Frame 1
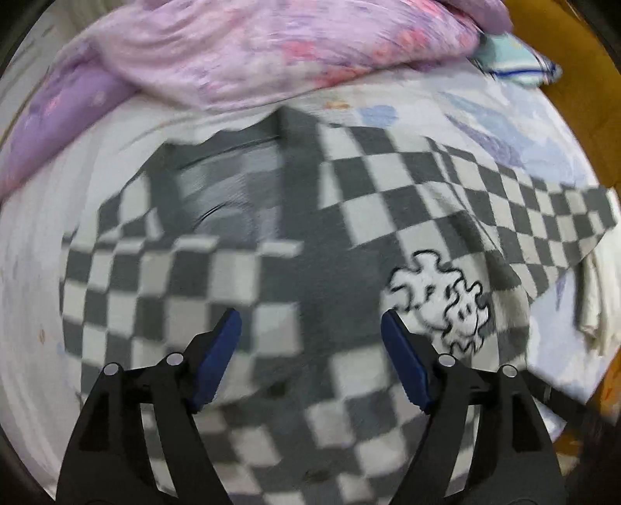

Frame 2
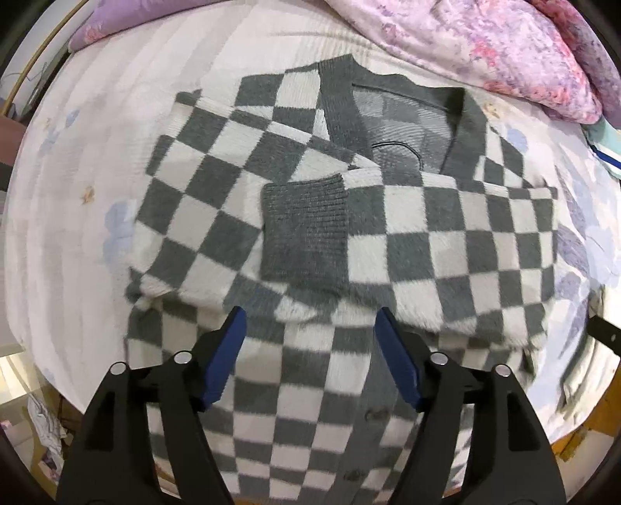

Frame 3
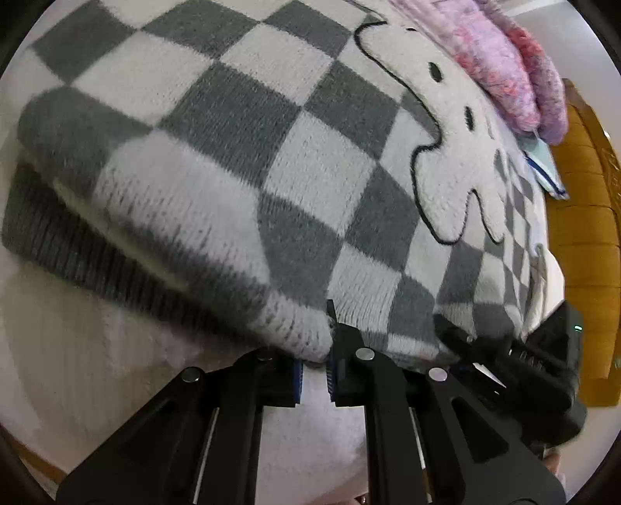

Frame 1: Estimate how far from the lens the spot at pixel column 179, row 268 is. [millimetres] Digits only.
207

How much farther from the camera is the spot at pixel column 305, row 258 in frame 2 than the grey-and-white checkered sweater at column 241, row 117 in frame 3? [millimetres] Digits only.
107

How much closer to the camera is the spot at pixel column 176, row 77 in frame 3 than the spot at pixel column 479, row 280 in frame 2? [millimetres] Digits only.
115

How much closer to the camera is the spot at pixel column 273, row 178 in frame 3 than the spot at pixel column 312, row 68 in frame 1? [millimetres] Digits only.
148

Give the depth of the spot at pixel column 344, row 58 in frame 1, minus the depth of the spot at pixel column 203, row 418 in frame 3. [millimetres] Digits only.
192

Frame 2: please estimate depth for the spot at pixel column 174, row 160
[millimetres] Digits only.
210

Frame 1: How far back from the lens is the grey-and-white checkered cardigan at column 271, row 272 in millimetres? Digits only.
215

